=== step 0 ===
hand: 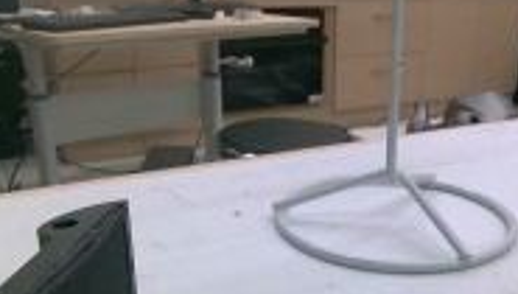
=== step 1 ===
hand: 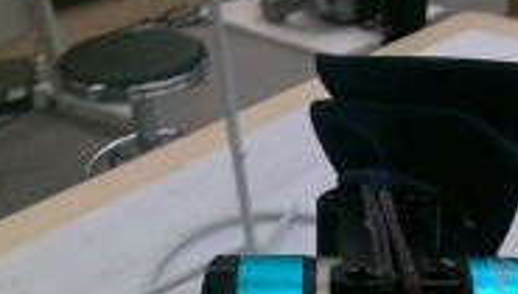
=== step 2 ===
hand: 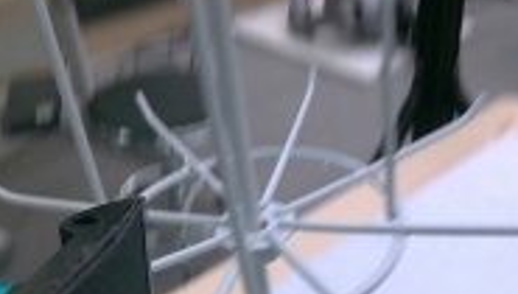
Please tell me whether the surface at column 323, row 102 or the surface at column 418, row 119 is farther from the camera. the surface at column 323, row 102
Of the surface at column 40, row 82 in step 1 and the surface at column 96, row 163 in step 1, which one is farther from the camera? the surface at column 40, row 82 in step 1
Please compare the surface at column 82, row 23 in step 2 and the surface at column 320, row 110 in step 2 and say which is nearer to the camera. the surface at column 320, row 110 in step 2
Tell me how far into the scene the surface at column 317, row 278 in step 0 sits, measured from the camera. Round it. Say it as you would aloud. twenty-eight centimetres
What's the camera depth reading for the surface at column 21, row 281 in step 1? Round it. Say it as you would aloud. thirty-seven centimetres
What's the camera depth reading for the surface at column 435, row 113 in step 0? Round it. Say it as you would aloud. three hundred thirty-six centimetres
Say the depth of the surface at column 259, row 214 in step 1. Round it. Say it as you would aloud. forty centimetres
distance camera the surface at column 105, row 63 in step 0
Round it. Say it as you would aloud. two hundred fifty-seven centimetres
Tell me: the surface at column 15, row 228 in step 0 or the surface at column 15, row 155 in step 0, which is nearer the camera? the surface at column 15, row 228 in step 0
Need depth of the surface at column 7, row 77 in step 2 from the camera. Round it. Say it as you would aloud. one hundred eighty-five centimetres
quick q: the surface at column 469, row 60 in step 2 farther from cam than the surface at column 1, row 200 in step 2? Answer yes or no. yes
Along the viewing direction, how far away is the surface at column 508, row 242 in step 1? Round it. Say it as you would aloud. thirty-five centimetres
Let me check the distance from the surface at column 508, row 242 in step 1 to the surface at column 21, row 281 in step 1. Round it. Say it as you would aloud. twenty-nine centimetres
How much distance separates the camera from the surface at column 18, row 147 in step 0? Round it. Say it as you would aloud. two hundred sixty-four centimetres
